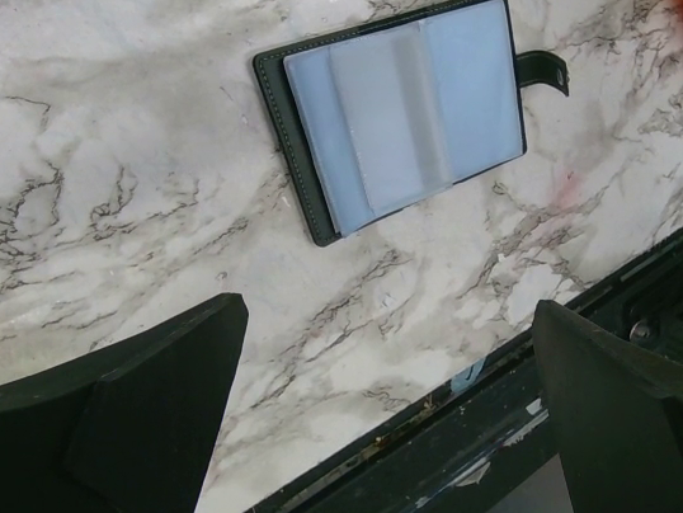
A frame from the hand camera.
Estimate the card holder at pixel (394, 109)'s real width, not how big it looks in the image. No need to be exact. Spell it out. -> ten centimetres
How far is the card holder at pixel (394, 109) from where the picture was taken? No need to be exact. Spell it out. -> twenty-seven centimetres
